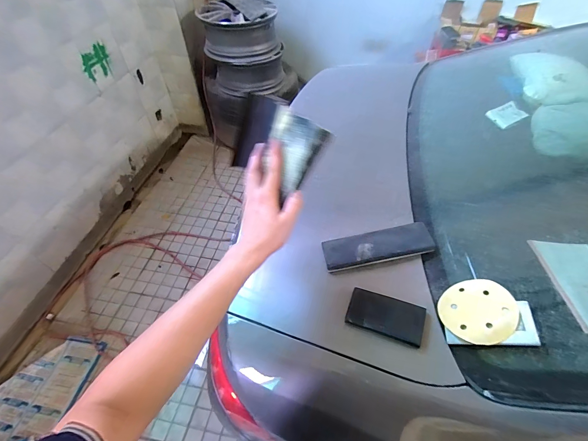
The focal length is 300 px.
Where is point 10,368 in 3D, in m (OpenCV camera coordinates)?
(-1.610, 0.841, 1.779)

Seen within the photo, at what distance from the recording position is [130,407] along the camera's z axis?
366 mm

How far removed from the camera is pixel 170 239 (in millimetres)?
2396

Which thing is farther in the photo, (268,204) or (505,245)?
(505,245)

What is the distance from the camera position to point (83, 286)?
2.12m

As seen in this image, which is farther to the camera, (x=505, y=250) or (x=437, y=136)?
(x=437, y=136)

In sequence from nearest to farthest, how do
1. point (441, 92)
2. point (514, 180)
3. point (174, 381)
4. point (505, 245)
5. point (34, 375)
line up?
point (174, 381) → point (505, 245) → point (514, 180) → point (441, 92) → point (34, 375)

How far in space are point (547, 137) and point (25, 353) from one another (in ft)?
9.05

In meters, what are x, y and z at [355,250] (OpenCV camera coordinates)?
(0.136, 0.066, 0.654)

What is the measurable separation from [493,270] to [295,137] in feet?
1.54

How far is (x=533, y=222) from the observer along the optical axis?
1.982ft

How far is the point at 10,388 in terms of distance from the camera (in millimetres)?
1639

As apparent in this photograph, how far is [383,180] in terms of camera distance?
2.735 feet

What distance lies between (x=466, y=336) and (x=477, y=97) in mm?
1017

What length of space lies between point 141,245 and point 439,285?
7.499ft

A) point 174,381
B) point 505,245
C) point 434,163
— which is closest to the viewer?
point 174,381

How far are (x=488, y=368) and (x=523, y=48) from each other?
4.997 ft

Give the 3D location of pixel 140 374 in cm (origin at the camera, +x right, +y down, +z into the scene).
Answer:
(-18.9, 19.0, 38.1)

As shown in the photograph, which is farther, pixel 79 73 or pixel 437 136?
pixel 79 73

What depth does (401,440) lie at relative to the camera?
2.008 feet

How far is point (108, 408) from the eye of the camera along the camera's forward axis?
0.35 meters

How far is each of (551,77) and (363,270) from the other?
1033 mm

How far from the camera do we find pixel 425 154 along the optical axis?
0.87 meters
